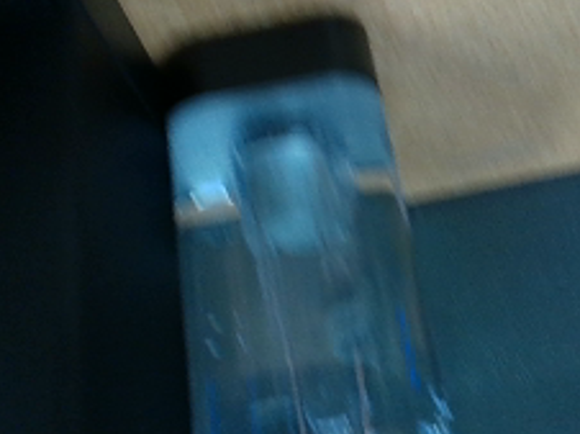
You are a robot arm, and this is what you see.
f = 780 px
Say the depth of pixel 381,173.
Its depth is about 27.2 cm.
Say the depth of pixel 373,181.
Its depth is about 27.1 cm.
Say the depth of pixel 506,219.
Its depth is about 45.6 cm.
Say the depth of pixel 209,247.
Its depth is about 26.2 cm.
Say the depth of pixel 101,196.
Its depth is about 20.2 cm.
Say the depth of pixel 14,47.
Its depth is about 20.6 cm.
